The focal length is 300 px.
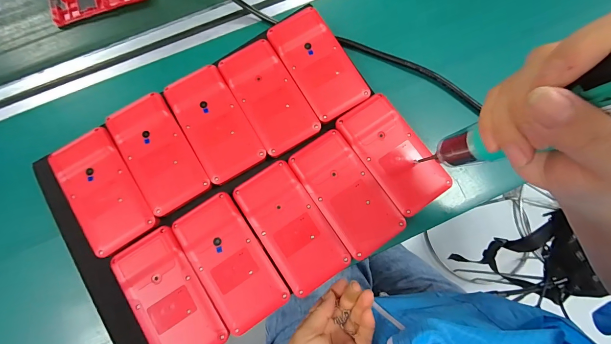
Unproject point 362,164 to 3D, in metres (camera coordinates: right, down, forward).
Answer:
(0.056, -0.008, 0.299)

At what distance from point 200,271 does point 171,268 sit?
2.7cm

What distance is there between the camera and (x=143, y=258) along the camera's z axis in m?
0.277

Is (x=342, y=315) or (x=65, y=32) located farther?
(x=65, y=32)

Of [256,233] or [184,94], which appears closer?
[256,233]

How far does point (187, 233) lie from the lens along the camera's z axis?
0.283 meters

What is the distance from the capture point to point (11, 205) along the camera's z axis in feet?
1.653

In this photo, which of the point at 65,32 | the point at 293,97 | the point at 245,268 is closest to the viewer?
the point at 245,268

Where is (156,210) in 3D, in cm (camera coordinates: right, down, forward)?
(-14.3, 3.7, 29.0)

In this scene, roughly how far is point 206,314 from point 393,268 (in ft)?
0.970

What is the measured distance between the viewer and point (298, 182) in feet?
0.967

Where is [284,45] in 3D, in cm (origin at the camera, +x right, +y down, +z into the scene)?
(-2.2, -13.5, 32.1)

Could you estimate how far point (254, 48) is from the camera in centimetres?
32.3

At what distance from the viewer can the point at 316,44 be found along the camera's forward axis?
1.051 feet

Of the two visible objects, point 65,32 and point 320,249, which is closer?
point 320,249

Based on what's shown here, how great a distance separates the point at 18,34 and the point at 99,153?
226 millimetres

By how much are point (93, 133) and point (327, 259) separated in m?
0.266

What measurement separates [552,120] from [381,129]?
181mm

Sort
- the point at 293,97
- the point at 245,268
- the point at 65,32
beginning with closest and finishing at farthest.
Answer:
the point at 245,268
the point at 293,97
the point at 65,32

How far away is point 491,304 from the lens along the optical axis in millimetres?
355

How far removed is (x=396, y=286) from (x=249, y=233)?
0.886 ft

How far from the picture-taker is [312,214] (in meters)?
0.287

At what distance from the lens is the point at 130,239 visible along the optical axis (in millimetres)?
282
